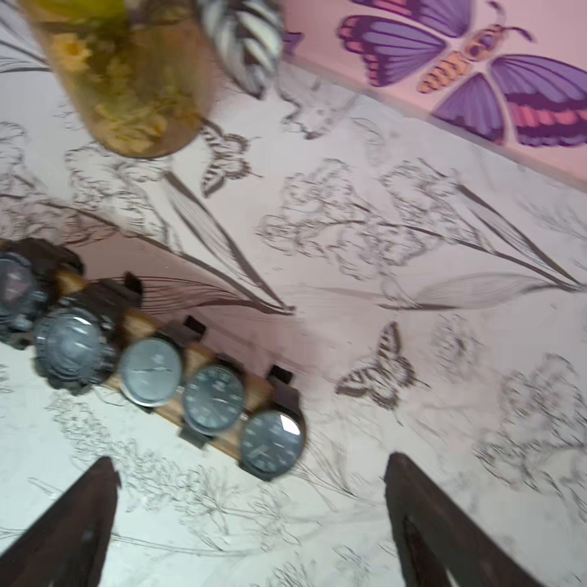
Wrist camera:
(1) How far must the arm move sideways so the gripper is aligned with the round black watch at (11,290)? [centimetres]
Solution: 14.9 centimetres left
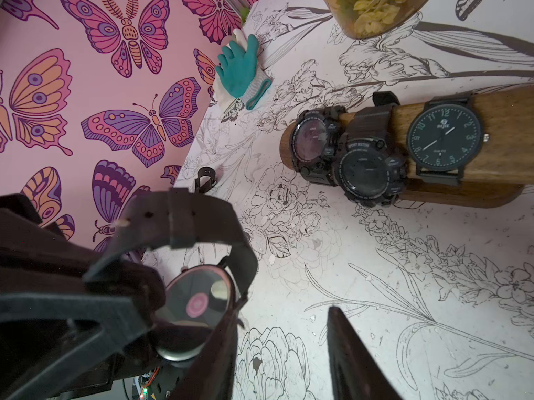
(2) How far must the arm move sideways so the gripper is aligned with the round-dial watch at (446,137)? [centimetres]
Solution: 10.1 centimetres right
